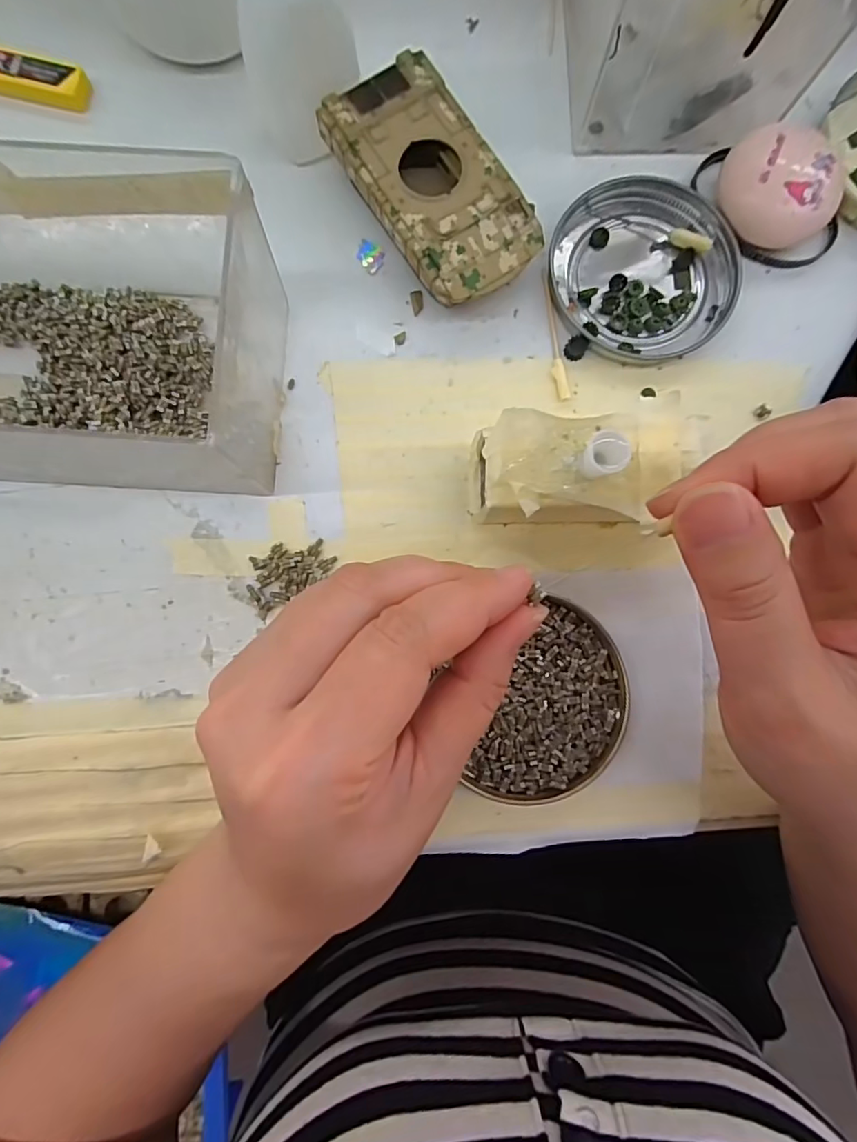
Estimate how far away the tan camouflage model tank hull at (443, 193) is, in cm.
22.1
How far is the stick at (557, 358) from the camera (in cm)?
22.7
